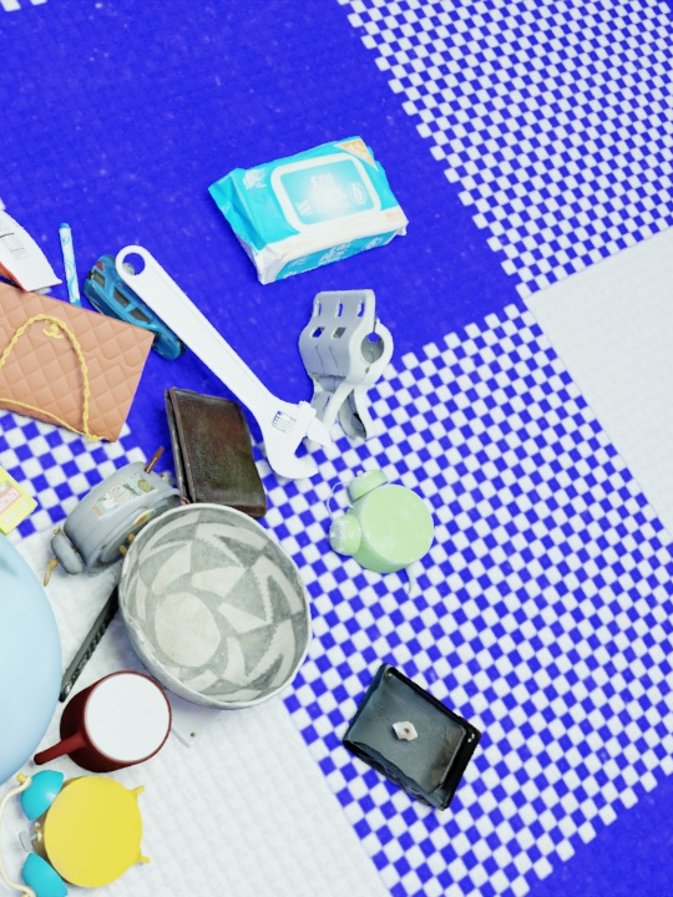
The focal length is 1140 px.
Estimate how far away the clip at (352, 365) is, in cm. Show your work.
Opposite edges: (358, 289), (328, 428)
Real size ≈ 13.7 cm
Size in the image = √((358 − 328)² + (428 − 289)²) = 142 px
Distance from the camera = focal length × real size / size in the image = 1140 × 13.7 / 142 = 110.0 cm
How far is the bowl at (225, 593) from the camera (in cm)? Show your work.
Opposite edges: (213, 504), (213, 708)
Real size ≈ 17.4 cm
Size in the image = 708 − 504 = 204 px
Distance from the camera = focal length × real size / size in the image = 1140 × 17.4 / 204 = 97.2 cm
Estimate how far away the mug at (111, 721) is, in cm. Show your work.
Opposite edges: (34, 755), (172, 716)
Real size ≈ 11.5 cm
Size in the image = √((172 − 34)² + (755 − 716)²) = 143 px
Distance from the camera = focal length × real size / size in the image = 1140 × 11.5 / 143 = 91.7 cm
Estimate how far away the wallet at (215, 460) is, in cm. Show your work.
Opposite edges: (168, 389), (262, 517)
Real size ≈ 14.6 cm
Size in the image = √((262 − 168)² + (517 − 389)²) = 159 px
Distance from the camera = focal length × real size / size in the image = 1140 × 14.6 / 159 = 104.7 cm
